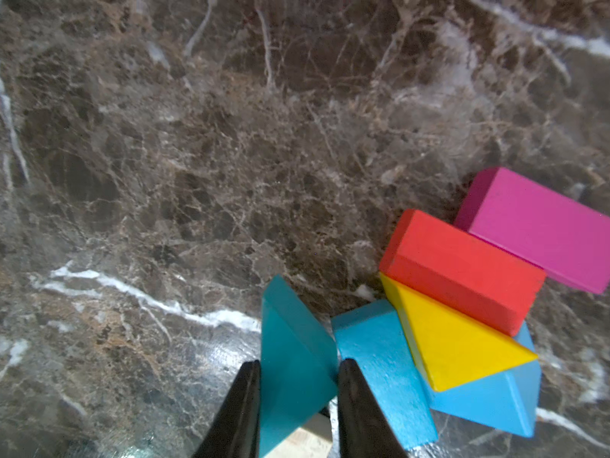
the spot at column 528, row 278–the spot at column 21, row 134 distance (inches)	9.9
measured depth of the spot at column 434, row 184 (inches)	4.9
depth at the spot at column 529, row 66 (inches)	4.7
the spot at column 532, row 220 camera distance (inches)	4.3
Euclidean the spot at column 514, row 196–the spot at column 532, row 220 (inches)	0.5
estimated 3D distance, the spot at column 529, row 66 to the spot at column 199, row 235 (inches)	6.8
